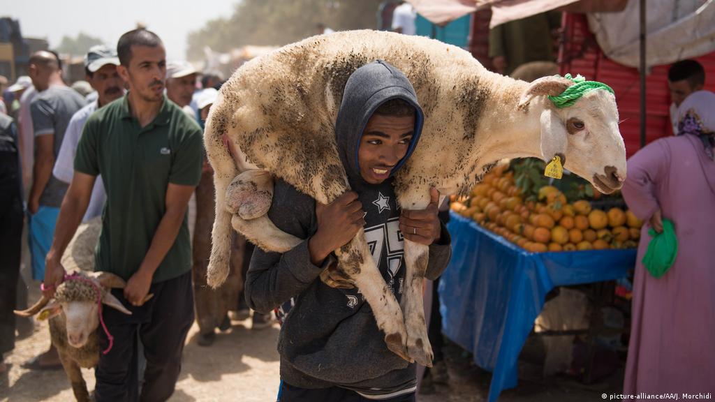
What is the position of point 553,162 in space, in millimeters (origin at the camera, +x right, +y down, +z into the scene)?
(753, -149, 2219)

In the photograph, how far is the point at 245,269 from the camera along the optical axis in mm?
6328

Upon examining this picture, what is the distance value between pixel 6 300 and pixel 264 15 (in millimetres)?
61426

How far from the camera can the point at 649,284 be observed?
3.98 metres

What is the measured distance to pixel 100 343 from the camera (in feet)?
11.7

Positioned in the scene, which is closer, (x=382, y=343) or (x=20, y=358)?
(x=382, y=343)

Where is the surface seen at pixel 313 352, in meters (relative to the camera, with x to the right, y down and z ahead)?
(-0.16, 0.56, 2.12)

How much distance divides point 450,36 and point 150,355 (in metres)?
7.71

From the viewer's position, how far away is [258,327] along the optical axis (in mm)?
6367

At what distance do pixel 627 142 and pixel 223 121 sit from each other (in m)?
4.91

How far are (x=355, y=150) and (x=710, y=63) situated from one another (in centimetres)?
518

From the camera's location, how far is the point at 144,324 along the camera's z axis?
371 cm

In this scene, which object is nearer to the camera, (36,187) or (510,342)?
(510,342)

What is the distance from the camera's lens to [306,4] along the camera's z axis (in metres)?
48.2

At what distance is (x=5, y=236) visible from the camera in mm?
5066

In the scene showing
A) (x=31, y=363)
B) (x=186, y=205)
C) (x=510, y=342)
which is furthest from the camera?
(x=31, y=363)

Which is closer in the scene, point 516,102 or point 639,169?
point 516,102

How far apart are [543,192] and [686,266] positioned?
125 centimetres

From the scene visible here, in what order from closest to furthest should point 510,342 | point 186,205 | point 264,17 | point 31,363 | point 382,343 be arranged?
point 382,343, point 186,205, point 510,342, point 31,363, point 264,17

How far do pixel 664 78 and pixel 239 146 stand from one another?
5.04m

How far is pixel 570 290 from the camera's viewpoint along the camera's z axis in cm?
511

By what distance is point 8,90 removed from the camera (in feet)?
33.7

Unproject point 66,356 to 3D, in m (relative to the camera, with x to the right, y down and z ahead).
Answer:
(-2.10, 1.12, 4.16)
